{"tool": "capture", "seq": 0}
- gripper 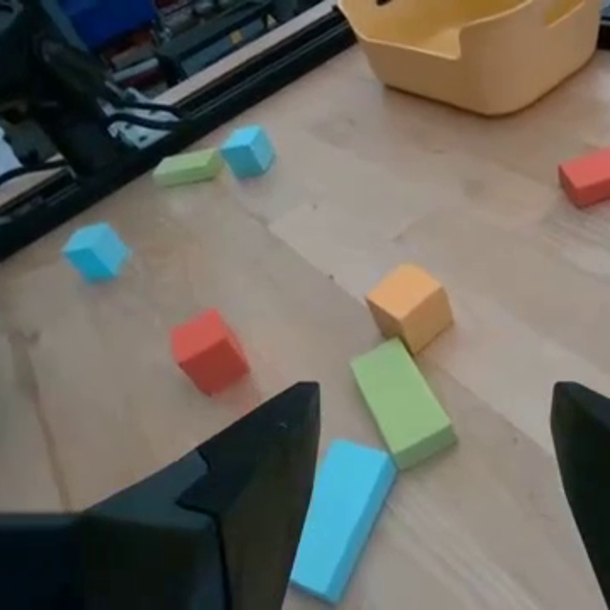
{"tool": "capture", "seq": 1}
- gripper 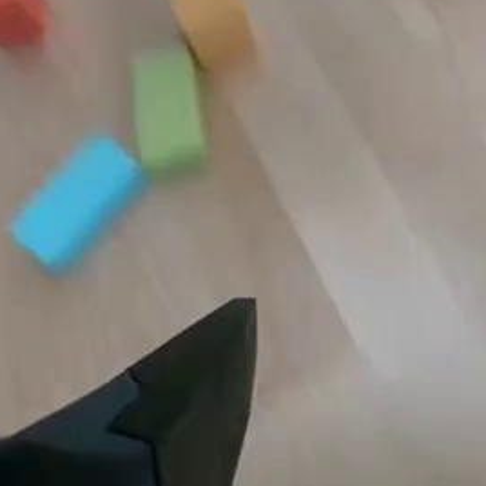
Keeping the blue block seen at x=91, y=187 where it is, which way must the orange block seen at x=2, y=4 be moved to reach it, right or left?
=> Right.
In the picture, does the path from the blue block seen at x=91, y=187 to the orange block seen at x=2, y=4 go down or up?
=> Up.
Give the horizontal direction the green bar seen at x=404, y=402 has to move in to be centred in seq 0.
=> Left.
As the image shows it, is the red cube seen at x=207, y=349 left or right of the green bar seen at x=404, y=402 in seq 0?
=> Left.
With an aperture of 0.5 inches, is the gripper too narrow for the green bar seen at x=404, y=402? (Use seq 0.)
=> Yes.
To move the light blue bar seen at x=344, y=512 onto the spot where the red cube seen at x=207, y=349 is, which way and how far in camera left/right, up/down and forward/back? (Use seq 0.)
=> 3.1 inches left; 2.4 inches up; 2.8 inches forward.
